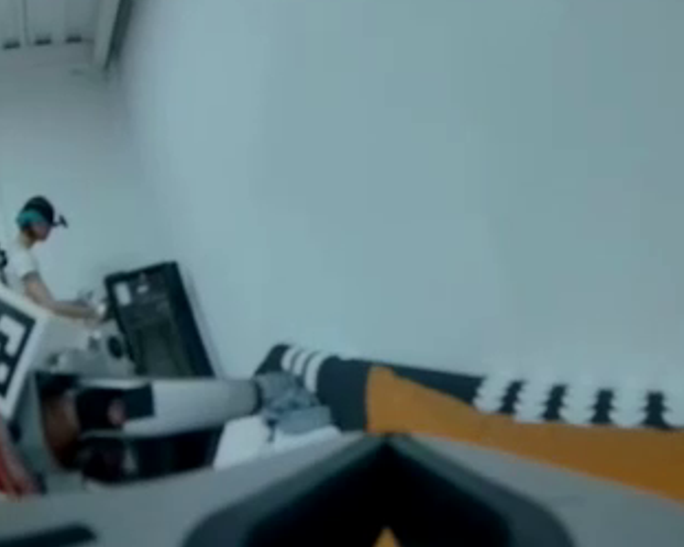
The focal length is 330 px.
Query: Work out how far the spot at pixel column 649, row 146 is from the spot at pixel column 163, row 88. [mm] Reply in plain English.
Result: The Euclidean distance from the spot at pixel column 649, row 146 to the spot at pixel column 163, row 88 measures 1800 millimetres.
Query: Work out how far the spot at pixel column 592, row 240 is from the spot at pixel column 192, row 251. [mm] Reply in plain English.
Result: The Euclidean distance from the spot at pixel column 592, row 240 to the spot at pixel column 192, row 251 measures 1550 millimetres.
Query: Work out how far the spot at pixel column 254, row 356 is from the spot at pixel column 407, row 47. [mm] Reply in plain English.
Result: The Euclidean distance from the spot at pixel column 254, row 356 to the spot at pixel column 407, row 47 measures 1147 millimetres.
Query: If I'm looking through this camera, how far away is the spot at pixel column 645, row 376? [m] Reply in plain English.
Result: The camera is separated from the spot at pixel column 645, row 376 by 0.317 metres.
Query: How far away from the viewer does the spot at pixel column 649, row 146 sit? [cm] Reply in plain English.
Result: In camera coordinates, the spot at pixel column 649, row 146 has a depth of 26.4 centimetres.
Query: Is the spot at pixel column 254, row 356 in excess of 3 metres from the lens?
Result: no
